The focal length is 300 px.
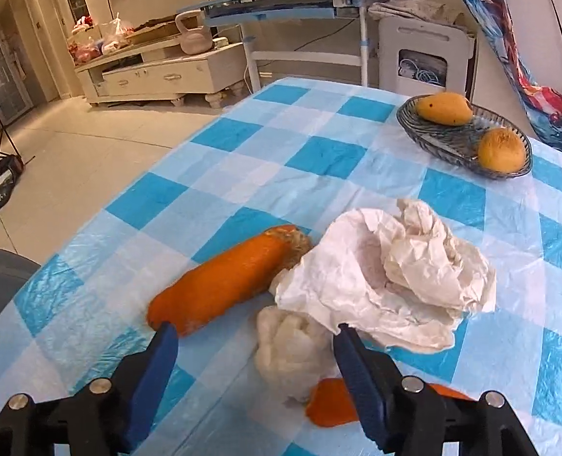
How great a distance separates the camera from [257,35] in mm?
1330

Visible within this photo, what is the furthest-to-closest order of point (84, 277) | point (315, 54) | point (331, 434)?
point (315, 54), point (84, 277), point (331, 434)

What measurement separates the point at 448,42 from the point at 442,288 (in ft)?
3.636

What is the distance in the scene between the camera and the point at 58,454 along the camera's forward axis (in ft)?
0.281

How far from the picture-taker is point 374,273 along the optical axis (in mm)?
129

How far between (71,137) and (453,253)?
2.249 m

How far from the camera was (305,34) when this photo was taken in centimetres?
124.8

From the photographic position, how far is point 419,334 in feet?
0.347

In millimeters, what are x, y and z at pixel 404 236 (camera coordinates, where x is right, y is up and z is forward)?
(58, -3, 132)

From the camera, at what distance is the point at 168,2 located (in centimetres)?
142.5

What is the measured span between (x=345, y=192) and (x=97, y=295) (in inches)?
7.14

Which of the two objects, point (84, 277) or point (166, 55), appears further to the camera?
point (166, 55)

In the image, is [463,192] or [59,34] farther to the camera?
[59,34]

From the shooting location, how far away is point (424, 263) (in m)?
0.117

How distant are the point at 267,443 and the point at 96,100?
264.6cm

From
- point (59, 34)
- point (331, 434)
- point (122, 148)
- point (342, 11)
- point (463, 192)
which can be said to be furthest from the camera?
point (59, 34)

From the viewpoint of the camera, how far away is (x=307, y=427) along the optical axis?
10.5cm

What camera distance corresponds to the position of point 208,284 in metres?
0.140

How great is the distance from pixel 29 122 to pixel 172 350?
426.4 cm

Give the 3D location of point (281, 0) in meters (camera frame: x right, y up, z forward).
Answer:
(0.026, 0.852, 0.878)

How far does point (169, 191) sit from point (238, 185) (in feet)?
0.188

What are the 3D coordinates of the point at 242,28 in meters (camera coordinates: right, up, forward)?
(-0.162, 0.967, 1.201)

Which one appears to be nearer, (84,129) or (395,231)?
(395,231)
